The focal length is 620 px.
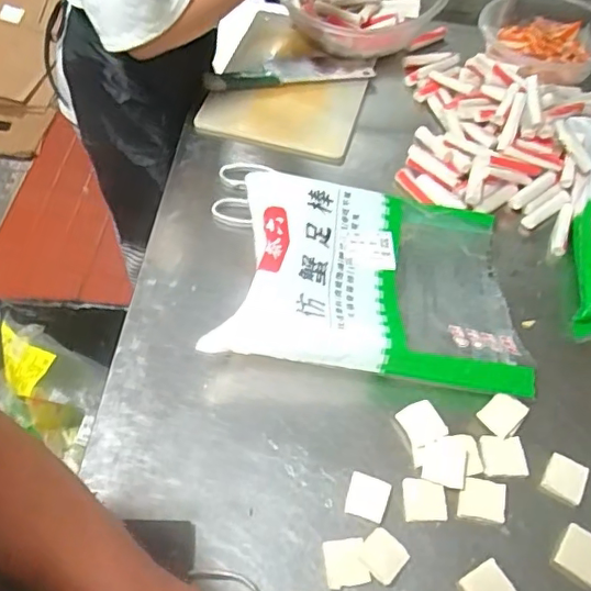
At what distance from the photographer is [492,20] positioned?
3.791ft

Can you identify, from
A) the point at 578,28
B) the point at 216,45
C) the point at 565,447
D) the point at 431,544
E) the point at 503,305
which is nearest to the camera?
the point at 431,544

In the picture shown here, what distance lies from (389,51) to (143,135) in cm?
44.8

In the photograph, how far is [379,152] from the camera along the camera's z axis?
0.957 meters

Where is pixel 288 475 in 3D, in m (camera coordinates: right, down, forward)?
(-0.008, 0.192, 0.650)

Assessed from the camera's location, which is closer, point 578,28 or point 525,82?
point 525,82

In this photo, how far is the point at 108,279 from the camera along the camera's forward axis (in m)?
1.837

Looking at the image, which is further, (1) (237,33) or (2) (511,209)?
(1) (237,33)

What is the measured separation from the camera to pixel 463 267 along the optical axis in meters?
0.816

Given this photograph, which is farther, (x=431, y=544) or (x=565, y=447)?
(x=565, y=447)

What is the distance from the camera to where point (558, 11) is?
1.134 meters

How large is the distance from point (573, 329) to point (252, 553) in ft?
1.587

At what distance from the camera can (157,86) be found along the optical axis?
0.971 metres

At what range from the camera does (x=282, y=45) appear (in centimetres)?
112.6

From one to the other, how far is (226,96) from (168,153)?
132 mm

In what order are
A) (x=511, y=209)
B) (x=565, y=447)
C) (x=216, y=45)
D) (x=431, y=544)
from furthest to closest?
(x=216, y=45) → (x=511, y=209) → (x=565, y=447) → (x=431, y=544)

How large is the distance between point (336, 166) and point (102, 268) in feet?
3.715

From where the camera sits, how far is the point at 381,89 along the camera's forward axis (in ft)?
3.474

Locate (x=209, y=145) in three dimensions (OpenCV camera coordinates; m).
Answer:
(-0.129, -0.223, 0.927)

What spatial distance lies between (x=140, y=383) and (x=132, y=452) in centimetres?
8.0

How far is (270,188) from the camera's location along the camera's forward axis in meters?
0.769

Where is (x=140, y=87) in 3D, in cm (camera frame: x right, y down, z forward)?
(-23.8, -31.8, 95.5)

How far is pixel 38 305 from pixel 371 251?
601mm
